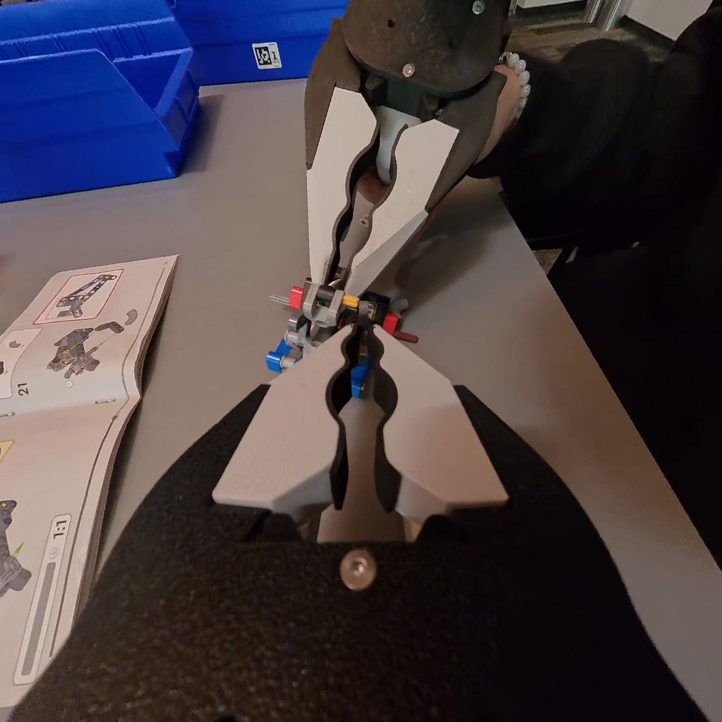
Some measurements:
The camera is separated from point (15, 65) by 23.1 cm.
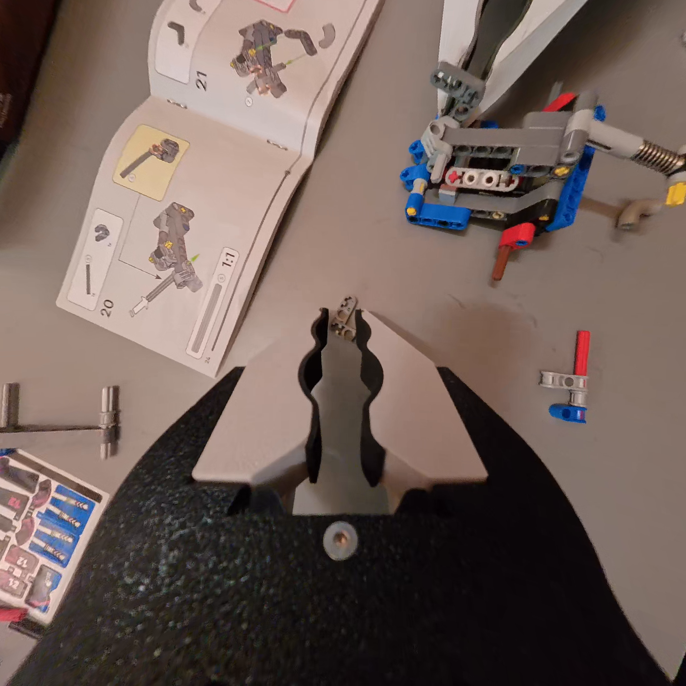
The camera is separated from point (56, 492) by 16.3 cm.
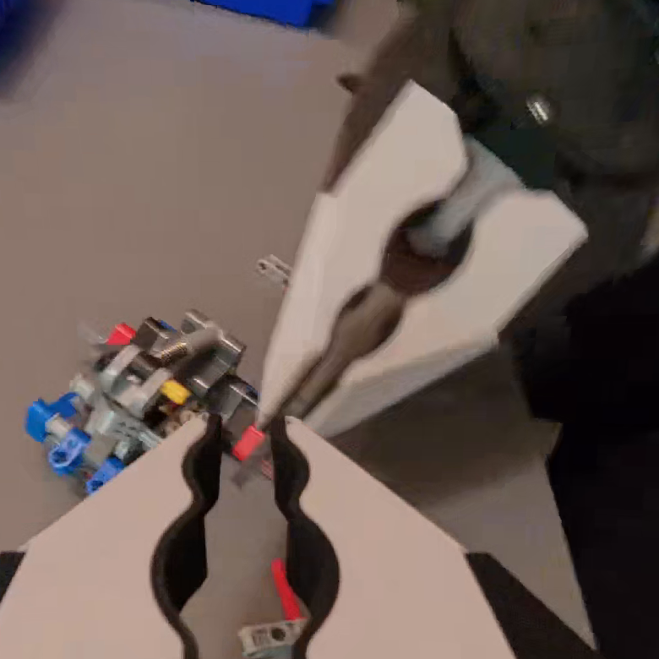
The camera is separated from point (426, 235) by 23.9 cm.
